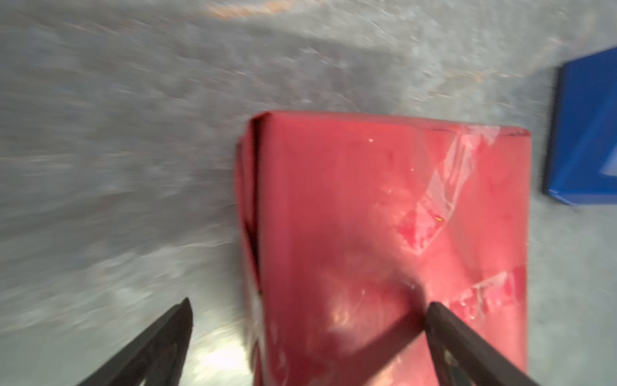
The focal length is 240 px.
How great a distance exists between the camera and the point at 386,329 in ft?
0.306

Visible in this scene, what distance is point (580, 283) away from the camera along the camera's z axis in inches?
12.89

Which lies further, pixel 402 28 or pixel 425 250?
pixel 402 28

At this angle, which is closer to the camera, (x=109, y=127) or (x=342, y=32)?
(x=109, y=127)

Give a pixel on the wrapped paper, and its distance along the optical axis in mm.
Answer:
(380,232), 94 mm

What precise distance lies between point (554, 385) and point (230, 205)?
1.446 ft

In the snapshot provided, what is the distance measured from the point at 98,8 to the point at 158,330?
142 mm

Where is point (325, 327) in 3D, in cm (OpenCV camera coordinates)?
(0.6, 4.3, 8.4)

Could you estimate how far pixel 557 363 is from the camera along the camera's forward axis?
12.12 inches

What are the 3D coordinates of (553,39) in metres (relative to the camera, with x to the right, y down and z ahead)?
(0.287, -0.169, 0.279)

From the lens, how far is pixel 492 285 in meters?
0.121

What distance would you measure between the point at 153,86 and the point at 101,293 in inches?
4.02

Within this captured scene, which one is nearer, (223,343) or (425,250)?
(425,250)

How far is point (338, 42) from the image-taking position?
0.165m

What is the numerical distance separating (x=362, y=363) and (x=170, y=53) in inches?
6.43

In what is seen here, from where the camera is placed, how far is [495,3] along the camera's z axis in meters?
0.233

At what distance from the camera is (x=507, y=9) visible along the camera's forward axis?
0.241 meters

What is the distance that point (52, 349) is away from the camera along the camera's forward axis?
11.1 cm
